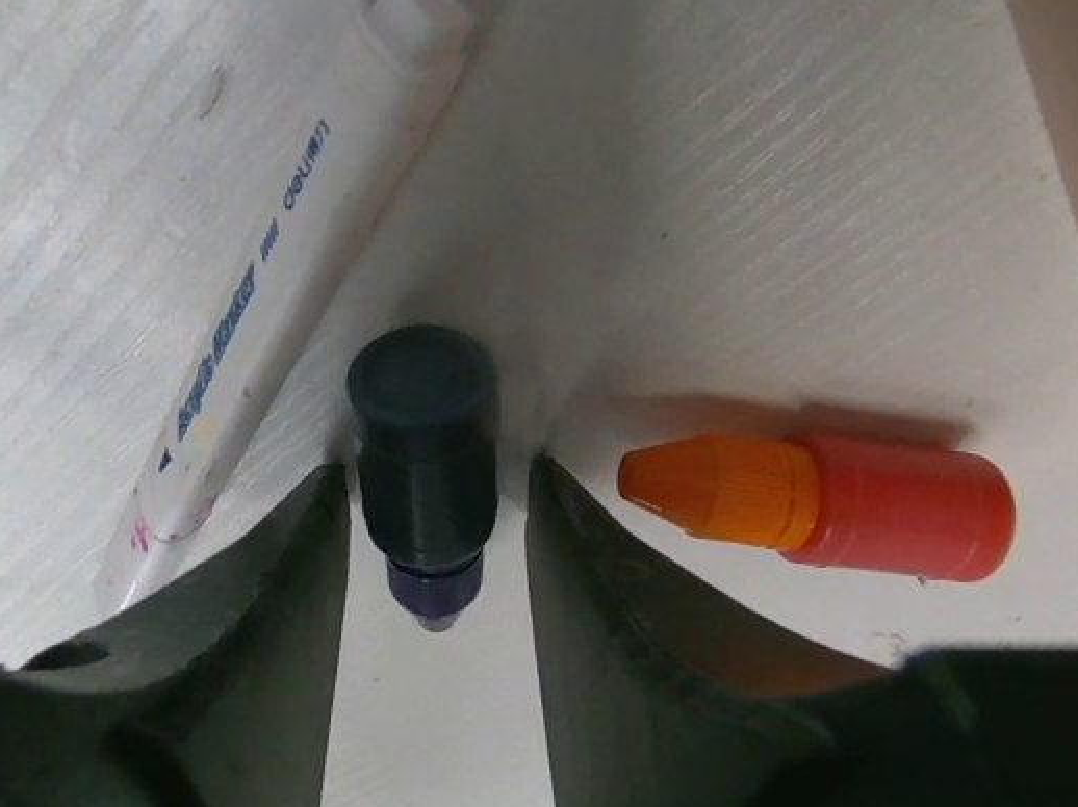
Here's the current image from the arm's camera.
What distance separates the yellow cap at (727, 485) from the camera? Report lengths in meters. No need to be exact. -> about 0.13 m
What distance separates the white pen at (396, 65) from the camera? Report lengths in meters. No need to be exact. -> about 0.10 m
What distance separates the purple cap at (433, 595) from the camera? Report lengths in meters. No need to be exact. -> about 0.14 m
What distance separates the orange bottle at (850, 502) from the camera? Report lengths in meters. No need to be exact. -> about 0.13 m
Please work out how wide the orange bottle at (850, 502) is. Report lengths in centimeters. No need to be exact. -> about 2 cm
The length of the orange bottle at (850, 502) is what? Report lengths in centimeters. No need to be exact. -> about 6 cm
